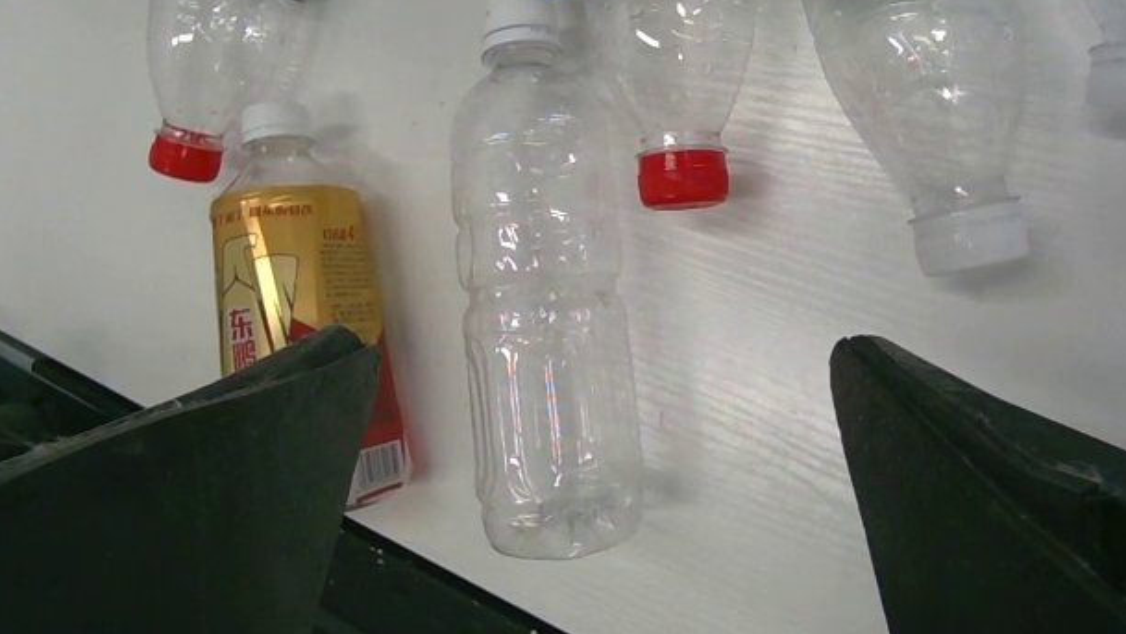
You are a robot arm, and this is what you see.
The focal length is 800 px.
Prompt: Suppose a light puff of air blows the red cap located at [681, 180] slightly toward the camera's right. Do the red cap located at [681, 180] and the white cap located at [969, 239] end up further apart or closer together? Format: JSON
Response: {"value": "closer together"}

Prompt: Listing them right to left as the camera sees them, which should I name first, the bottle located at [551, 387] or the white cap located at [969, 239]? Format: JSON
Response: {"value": "the white cap"}

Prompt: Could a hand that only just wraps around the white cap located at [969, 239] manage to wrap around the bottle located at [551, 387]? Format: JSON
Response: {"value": "no"}

